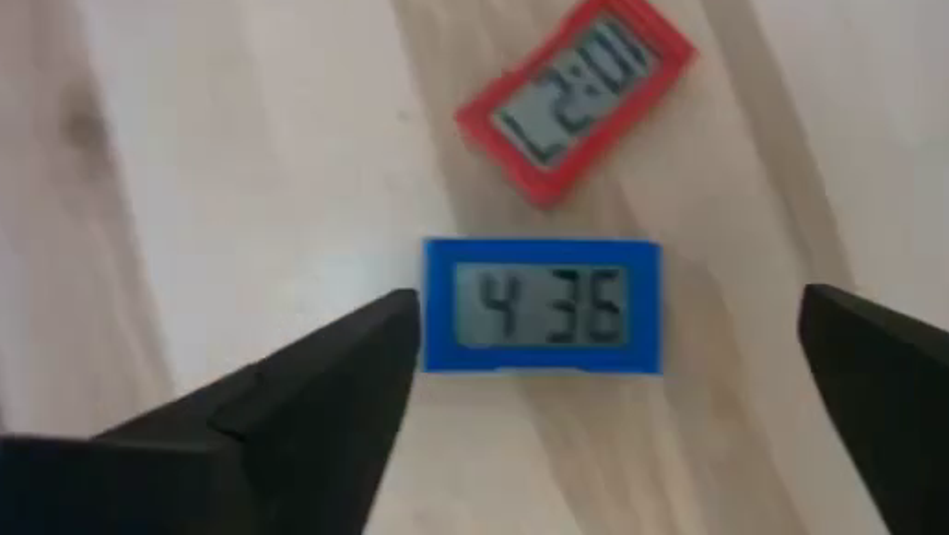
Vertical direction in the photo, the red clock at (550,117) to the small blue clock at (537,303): down.
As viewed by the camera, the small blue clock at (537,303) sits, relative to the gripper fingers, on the left.
